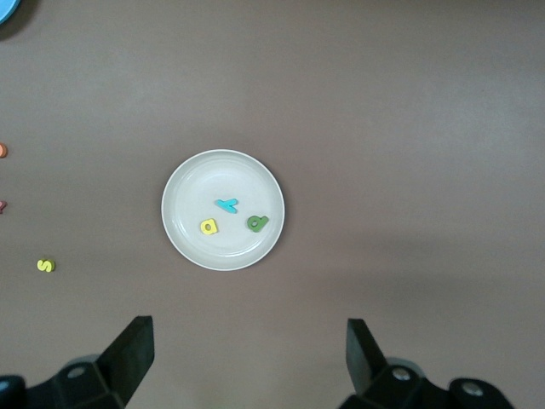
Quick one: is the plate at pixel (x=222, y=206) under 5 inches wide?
No.
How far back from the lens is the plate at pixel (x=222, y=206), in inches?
21.6 inches.
